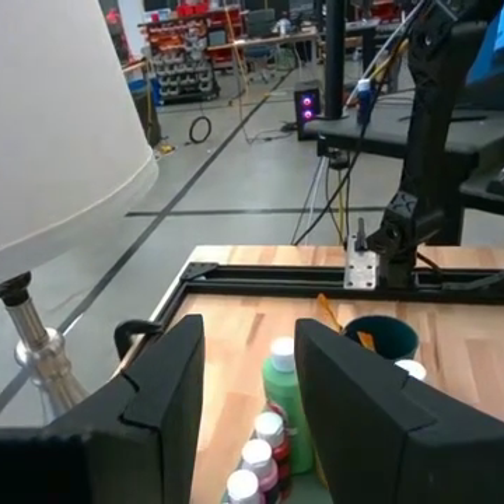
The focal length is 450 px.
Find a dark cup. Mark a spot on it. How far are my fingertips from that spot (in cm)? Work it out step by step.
Where the fingertips would meet: pixel (250, 335), depth ~ 11.0 cm
Dark cup: pixel (395, 338), depth ~ 52.6 cm
Ahead = object depth - fingertip depth = 52.6 - 11.0 = 41.6 cm
Right of the fingertips ~ 20.8 cm
Down from the fingertips ~ 7.6 cm
Total distance = sqrt(ahead**2 + right**2 + down**2) = sqrt(41.6**2 + 20.8**2 + 7.6**2) = 47.1 cm
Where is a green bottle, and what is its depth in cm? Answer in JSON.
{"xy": [280, 377], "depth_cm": 43.6}
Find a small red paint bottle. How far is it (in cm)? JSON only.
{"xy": [268, 422], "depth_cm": 44.0}
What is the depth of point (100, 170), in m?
0.247
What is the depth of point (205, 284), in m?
0.839
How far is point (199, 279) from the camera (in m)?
0.854
